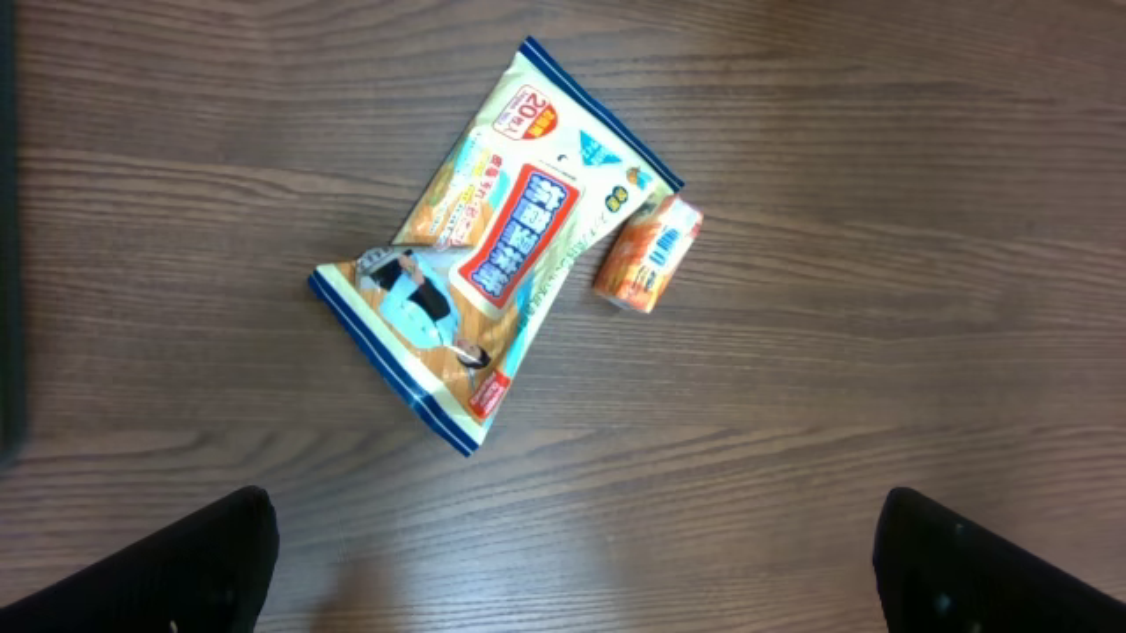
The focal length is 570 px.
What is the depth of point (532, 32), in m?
0.376
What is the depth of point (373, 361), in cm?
33.3
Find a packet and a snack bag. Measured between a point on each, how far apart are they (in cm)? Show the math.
Packet: pixel (440, 299), depth ≈ 32.9 cm
Snack bag: pixel (662, 229), depth ≈ 35.6 cm
Gap in the image plane ≈ 13.9 cm
Depth gap = 35.6 - 32.9 = 2.7 cm
Total distance = sqrt(gap in the image plane^2 + depth gap^2) = sqrt(13.9^2 + 2.7^2) = 14.2 cm
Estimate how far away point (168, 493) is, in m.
0.346
